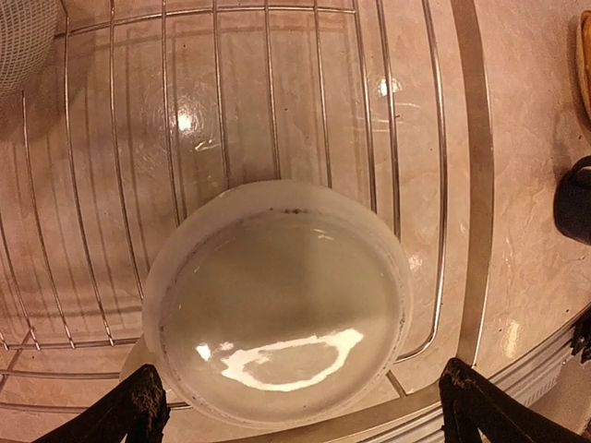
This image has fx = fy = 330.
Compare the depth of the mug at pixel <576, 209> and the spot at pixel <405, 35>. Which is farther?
mug at pixel <576, 209>

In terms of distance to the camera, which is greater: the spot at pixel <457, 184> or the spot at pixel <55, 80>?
spot at pixel <457, 184>

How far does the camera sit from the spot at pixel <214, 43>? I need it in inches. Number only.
7.2

